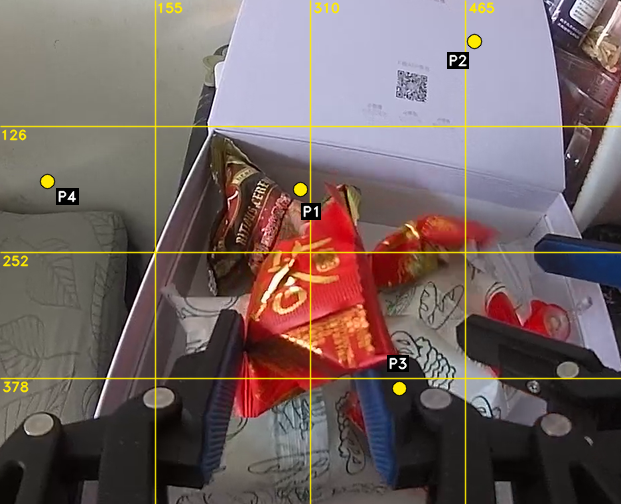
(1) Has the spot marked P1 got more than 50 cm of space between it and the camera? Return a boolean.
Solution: False
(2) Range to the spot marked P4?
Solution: Around 56.8 cm.
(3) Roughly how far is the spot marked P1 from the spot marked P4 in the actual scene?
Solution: Around 54.4 cm.
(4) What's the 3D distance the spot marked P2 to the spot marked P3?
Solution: Around 23.7 cm.
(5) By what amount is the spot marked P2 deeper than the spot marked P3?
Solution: Around 14.3 cm.
